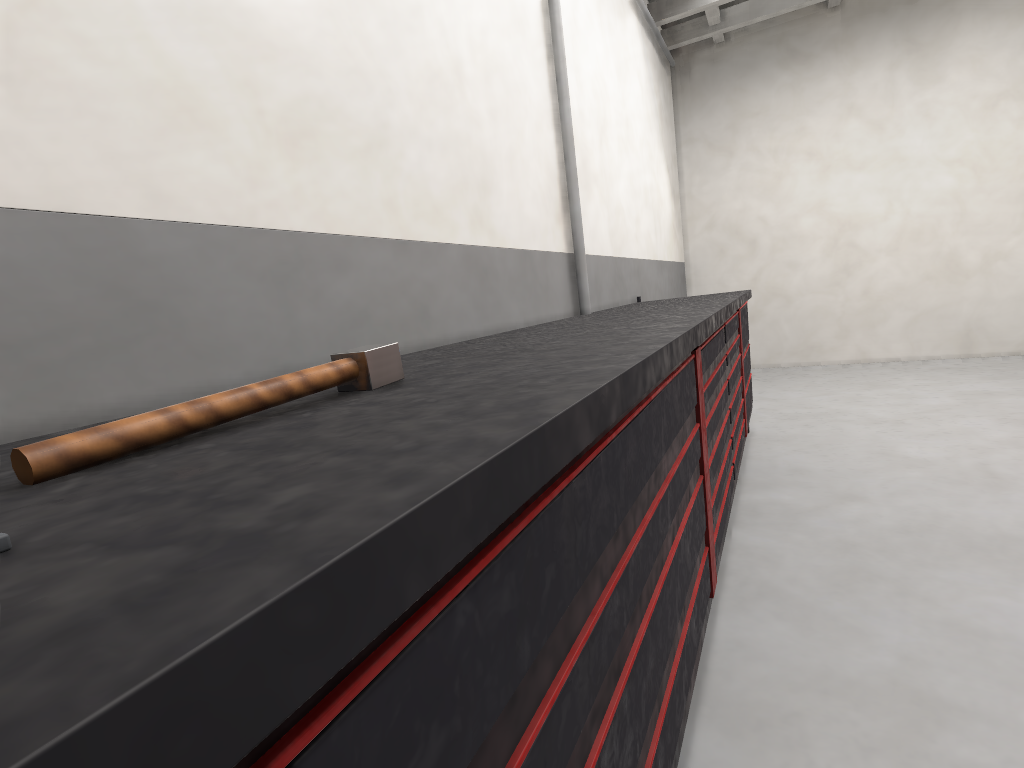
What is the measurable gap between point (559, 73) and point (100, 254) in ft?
7.654

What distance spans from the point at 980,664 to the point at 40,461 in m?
1.917

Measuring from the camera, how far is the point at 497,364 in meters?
0.940

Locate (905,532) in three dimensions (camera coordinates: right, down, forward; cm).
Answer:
(148.9, 56.2, 202.2)

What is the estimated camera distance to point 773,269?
5.621 metres

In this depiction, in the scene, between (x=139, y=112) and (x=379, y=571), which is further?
(x=139, y=112)

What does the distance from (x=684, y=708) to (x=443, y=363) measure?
2.735ft

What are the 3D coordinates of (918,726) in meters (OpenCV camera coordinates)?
(0.903, 0.761, 1.186)

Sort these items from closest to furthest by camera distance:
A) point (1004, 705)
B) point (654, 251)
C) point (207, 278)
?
1. point (207, 278)
2. point (1004, 705)
3. point (654, 251)

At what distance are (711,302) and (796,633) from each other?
1.344m

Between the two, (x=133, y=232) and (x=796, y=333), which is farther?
(x=796, y=333)

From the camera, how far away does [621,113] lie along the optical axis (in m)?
3.795

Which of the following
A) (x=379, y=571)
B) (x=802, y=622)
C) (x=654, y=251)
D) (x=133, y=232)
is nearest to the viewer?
(x=379, y=571)

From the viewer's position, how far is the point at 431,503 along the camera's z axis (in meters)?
0.303

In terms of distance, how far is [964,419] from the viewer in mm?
3262

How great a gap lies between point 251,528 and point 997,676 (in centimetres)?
177.6

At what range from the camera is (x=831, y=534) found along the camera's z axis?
6.810ft

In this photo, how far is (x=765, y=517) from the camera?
2289mm

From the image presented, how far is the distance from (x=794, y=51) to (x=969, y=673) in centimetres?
576.2

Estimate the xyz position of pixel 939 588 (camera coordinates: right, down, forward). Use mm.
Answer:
(1329, 636, 1662)

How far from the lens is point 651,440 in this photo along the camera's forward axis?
899 millimetres

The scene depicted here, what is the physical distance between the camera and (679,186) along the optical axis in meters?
5.874

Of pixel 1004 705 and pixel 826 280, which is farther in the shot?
pixel 826 280
